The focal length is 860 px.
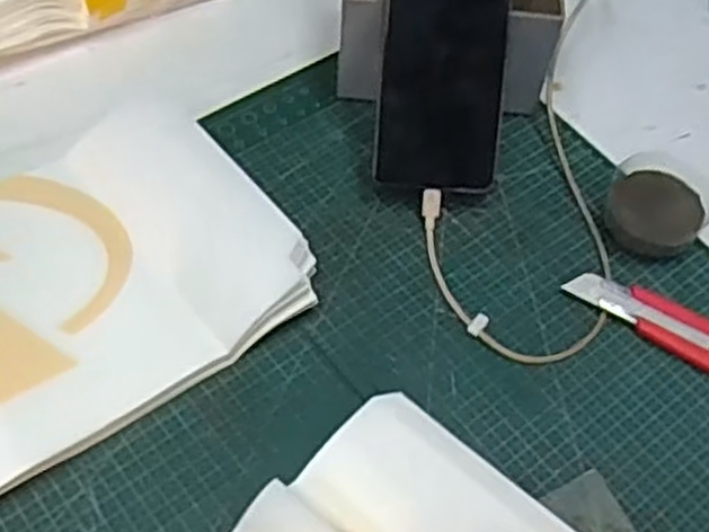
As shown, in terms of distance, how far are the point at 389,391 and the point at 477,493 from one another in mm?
72

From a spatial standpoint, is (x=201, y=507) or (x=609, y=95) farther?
(x=609, y=95)

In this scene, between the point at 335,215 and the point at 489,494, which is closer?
the point at 489,494

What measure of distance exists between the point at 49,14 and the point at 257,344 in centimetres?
27.8

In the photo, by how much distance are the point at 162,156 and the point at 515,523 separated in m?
0.303

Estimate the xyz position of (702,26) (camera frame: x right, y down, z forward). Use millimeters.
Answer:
(270, -184, 678)

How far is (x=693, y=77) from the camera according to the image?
642 millimetres

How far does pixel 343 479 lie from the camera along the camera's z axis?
0.424m

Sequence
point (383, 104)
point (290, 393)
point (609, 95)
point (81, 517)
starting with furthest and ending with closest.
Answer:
point (609, 95) > point (383, 104) > point (290, 393) > point (81, 517)

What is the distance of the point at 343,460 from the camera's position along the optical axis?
16.86 inches

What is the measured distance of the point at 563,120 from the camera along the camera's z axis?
604mm

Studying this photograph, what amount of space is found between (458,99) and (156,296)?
21.3cm

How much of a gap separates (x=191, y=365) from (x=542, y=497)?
20.0cm

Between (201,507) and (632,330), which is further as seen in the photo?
(632,330)

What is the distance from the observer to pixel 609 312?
0.505 metres

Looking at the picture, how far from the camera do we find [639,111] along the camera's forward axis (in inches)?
24.11

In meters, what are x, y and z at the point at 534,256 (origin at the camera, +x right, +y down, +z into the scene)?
(0.112, -0.005, 0.532)

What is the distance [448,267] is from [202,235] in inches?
5.76

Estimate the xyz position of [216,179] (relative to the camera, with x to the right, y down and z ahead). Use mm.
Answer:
(-81, -50, 520)

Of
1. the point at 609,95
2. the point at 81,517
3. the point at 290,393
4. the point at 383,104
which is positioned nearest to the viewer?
the point at 81,517

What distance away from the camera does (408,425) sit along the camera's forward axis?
1.440 feet

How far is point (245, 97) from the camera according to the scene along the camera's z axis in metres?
0.590

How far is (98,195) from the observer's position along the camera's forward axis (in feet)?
1.719
